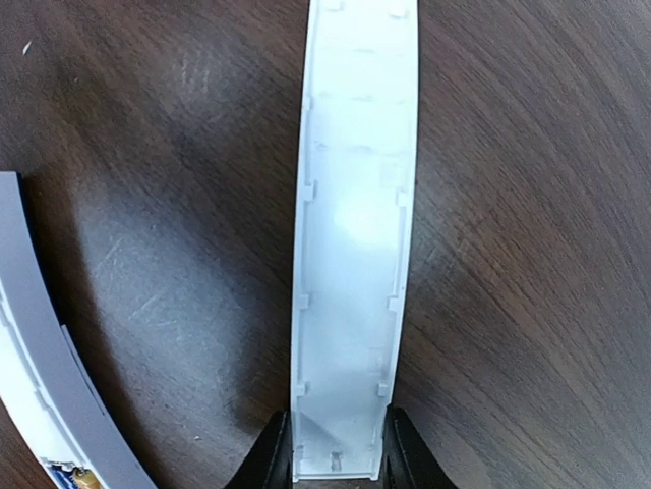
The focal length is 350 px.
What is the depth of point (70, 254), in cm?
8.5
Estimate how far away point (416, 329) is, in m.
0.093
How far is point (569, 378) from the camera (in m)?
0.099
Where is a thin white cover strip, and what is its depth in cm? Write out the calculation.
Position in the image: (360, 84)
Edges: (295, 236), (409, 243)
Size in the image = sqrt((409 - 295)^2 + (243 - 236)^2) = 114 px
True size: about 2.9 cm
Depth = focal length * true size / size in the image = 350 * 2.9 / 114 = 8.9 cm
